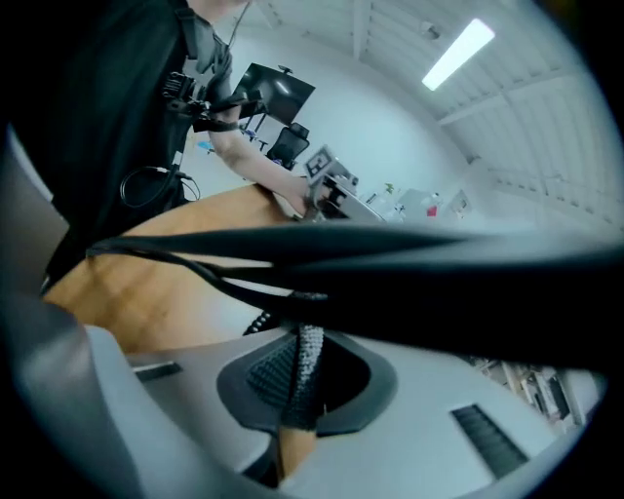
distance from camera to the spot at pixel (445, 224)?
83.5 in
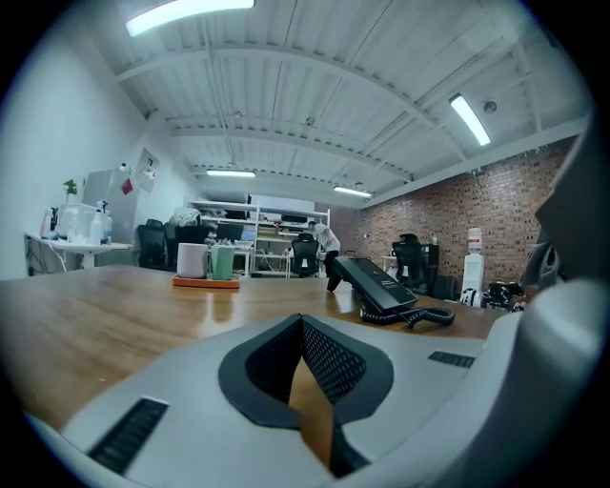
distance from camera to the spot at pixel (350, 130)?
87.2 in
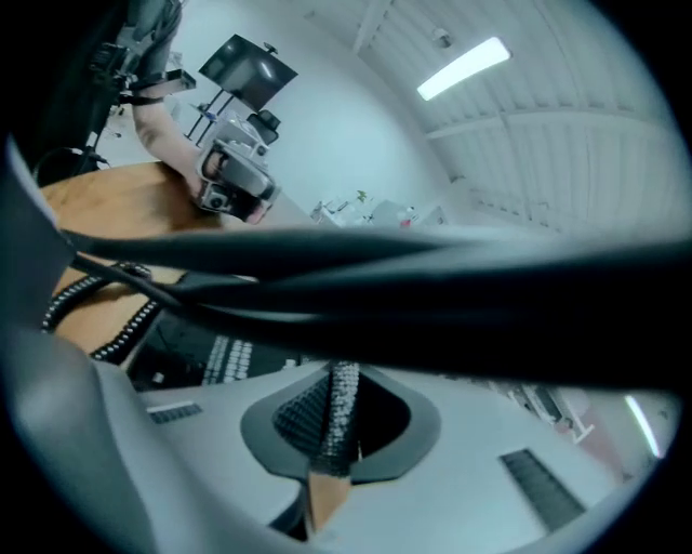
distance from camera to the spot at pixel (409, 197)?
96.2 in
